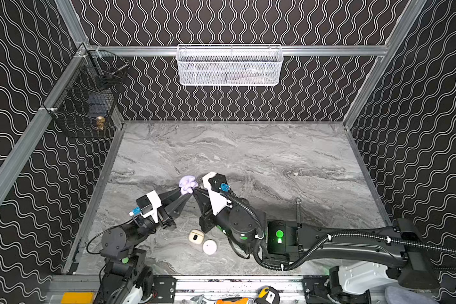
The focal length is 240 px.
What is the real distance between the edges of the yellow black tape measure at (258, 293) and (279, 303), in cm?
6.7
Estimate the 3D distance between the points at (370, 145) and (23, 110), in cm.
129.4
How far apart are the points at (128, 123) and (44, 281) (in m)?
0.739
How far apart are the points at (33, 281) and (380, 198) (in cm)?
128.6
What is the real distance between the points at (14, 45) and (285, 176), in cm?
99.5
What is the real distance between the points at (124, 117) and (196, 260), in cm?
80.6
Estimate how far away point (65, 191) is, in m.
0.846
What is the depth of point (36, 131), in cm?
66.7
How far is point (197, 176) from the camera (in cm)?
102.5
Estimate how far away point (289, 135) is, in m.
1.177
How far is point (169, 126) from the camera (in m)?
1.215
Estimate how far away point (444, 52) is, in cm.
71.5
